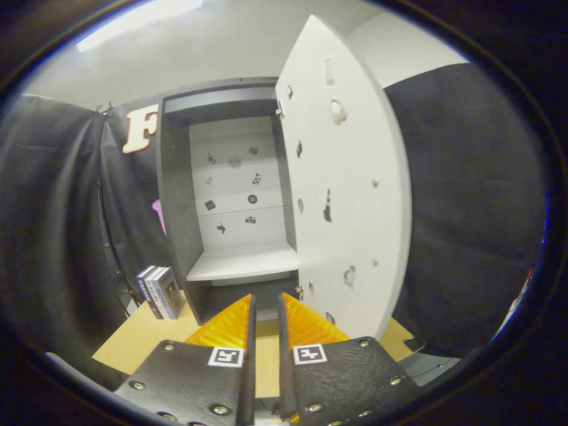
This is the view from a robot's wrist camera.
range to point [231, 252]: 68cm
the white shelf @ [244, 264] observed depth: 56cm
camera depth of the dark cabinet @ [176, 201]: 50cm
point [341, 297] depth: 26cm
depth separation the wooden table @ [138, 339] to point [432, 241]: 28cm
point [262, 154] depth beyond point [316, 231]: 40cm
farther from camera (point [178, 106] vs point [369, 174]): Point [178, 106]
